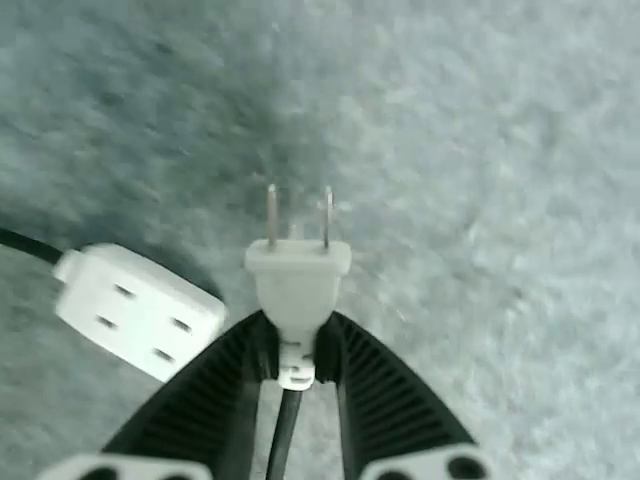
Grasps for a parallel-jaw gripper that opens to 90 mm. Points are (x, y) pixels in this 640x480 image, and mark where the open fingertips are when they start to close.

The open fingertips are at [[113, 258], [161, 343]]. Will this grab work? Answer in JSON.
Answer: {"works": false, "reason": "too_narrow"}

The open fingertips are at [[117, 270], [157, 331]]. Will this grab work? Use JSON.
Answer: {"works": false, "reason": "too_narrow"}

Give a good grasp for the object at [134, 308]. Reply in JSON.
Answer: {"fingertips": [[99, 364], [170, 239]]}

